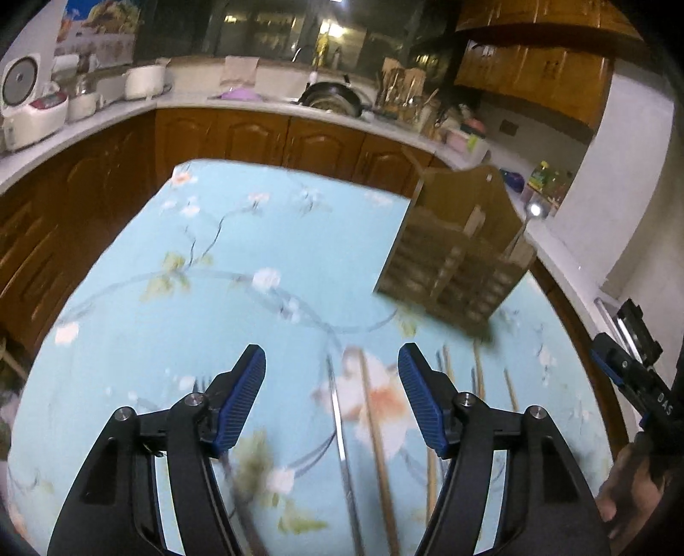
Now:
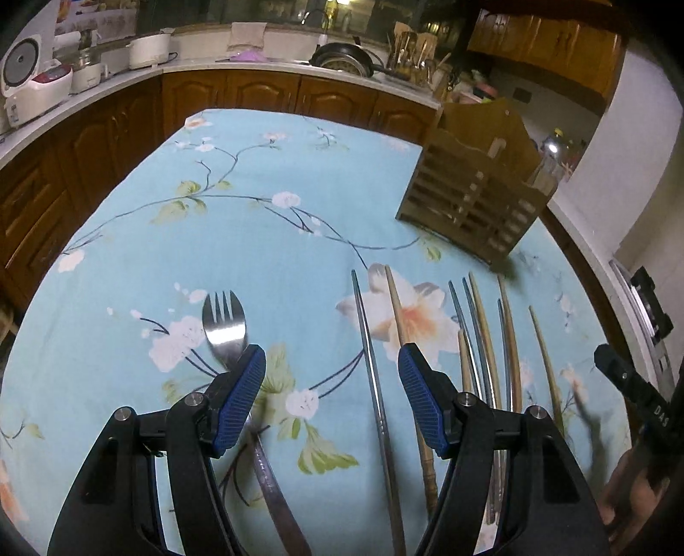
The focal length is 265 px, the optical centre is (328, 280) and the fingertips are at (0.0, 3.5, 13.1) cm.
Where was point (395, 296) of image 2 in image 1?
[367, 380]
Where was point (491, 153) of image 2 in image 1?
[468, 230]
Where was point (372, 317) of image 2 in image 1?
[344, 401]
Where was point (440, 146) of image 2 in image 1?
[418, 225]
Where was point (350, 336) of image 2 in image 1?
[322, 422]
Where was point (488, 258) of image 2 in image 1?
[465, 325]
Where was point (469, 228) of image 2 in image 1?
[445, 302]
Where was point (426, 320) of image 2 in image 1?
[395, 402]
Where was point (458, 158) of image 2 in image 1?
[435, 236]
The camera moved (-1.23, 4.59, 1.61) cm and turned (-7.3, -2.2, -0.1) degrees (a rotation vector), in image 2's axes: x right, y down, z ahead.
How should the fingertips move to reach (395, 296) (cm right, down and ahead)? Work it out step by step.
In image 1: (367, 380)
Lens distortion: too large to triangulate
Depth by eye ≈ 21.3 cm
Right of the camera = (x - centre x) · depth / focal length = (395 - 328) · 21.3 / 265 = 5.4 cm
Down from the camera = (y - centre y) · depth / focal length = (296 - 280) · 21.3 / 265 = 1.3 cm
Offset = (right, down, depth) - fingertips = (5.4, 1.3, 21.3) - (0.0, 3.5, 13.1) = (5.4, -2.2, 8.2) cm
Between the fingers? no
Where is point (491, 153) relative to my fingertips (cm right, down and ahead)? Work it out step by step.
In image 1: (468, 230)
Lens distortion: too large to triangulate
Depth by eye ≈ 21.4 cm
Right of the camera ≈ 17.1 cm
Down from the camera ≈ -13.3 cm
Offset = (right, down, depth) - fingertips = (17.1, -13.3, 21.4) - (0.0, 3.5, 13.1) = (17.1, -16.8, 8.3) cm
Between the fingers? no
